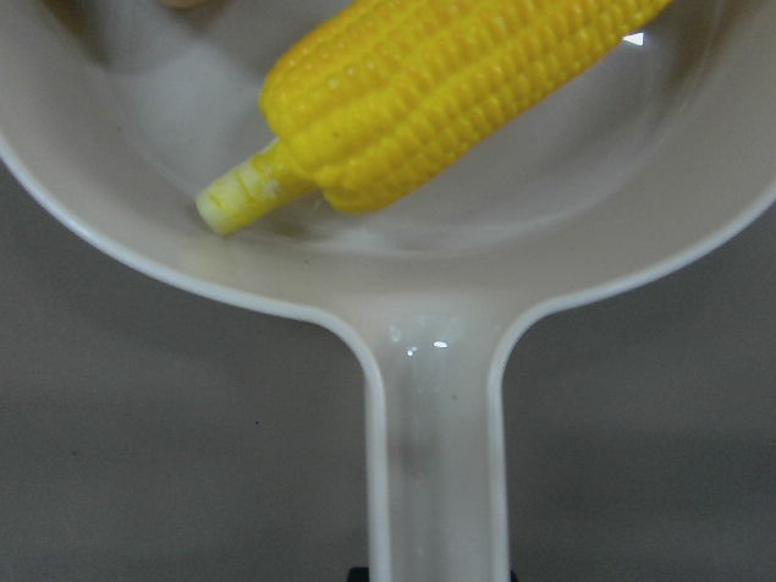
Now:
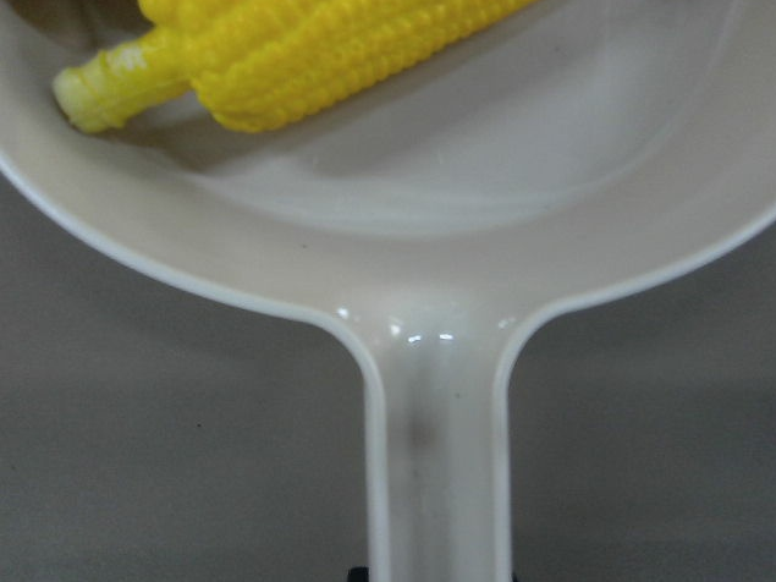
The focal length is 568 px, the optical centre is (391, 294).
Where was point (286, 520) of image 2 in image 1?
[322, 509]
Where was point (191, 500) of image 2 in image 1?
[234, 485]
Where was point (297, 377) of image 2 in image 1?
[346, 373]
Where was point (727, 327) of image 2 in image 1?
[729, 353]
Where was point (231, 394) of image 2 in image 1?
[284, 386]
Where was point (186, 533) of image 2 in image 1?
[226, 517]
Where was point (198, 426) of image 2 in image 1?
[250, 414]
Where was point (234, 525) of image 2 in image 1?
[272, 511]
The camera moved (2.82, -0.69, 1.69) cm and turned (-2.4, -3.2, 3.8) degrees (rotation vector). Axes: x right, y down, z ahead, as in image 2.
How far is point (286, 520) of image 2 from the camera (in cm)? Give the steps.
Same point in image 1: (322, 509)
Lens distortion: small
With the camera's turn undone = (322, 509) rotated by (2.4, 3.2, -3.8) degrees = (368, 484)
Parallax in x = 368 - 286 = 82 px
Pixels from centre = 368 - 391 = -23 px
Depth = (focal length × move right - pixels from centre × move ahead) / parallax = (568 × 2.82 - (-23) × 1.69) / 82 = (1601.76 - (-38.87)) / 82 = 1640.63 / 82 = 20.0 cm
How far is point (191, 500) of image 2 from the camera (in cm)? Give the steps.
Same point in image 1: (234, 485)
Lens distortion: small
With the camera's turn undone = (234, 485) rotated by (2.4, 3.2, -3.8) degrees = (281, 465)
Parallax in x = 281 - 191 = 90 px
Pixels from centre = 281 - 391 = -110 px
Depth = (focal length × move right - pixels from centre × move ahead) / parallax = (568 × 2.82 - (-110) × 1.69) / 90 = (1601.76 - (-185.9)) / 90 = 1787.66 / 90 = 19.9 cm
